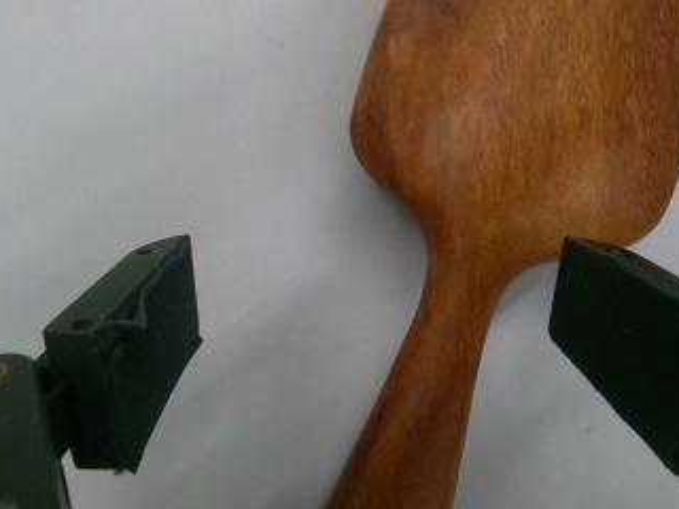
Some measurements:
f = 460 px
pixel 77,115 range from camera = 0.156m.
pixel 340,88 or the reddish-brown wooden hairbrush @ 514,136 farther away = Pixel 340,88.
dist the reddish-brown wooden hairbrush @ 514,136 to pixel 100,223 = 0.124m.
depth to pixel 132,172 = 0.150m.
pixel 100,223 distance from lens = 0.145m.
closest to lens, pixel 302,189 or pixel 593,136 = Pixel 593,136.
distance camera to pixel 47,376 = 0.065m.
